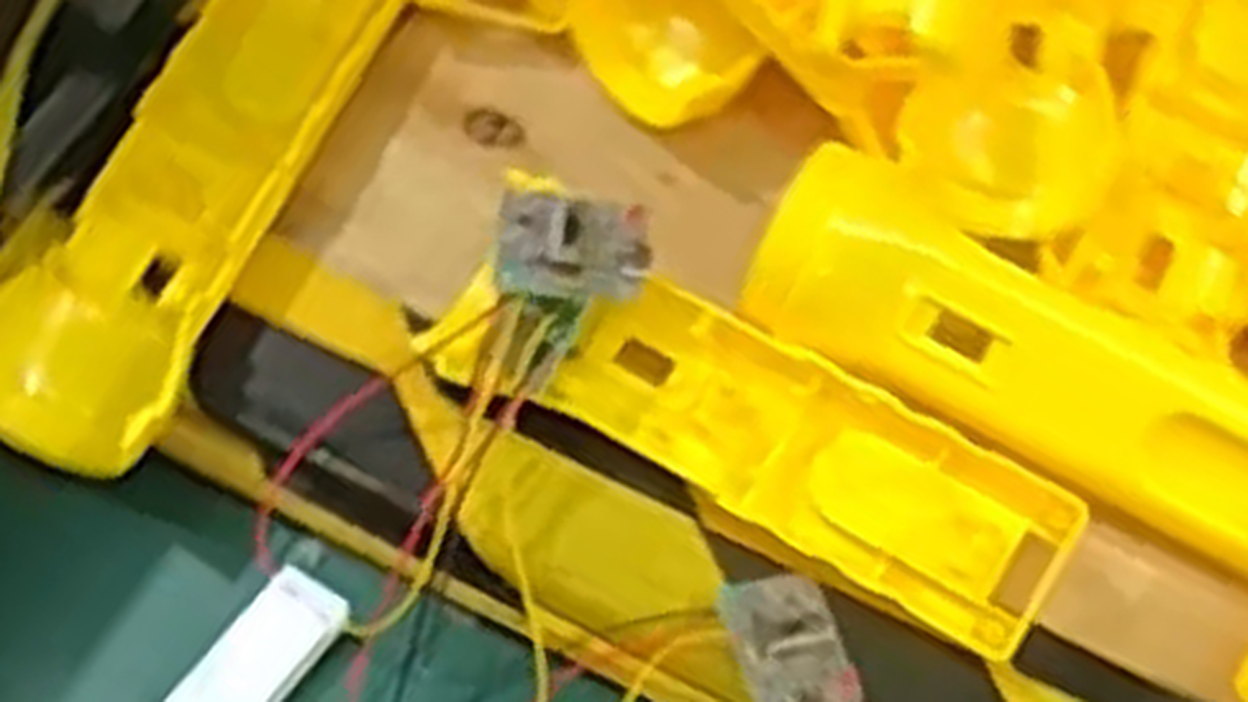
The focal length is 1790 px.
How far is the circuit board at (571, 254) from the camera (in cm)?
41.8
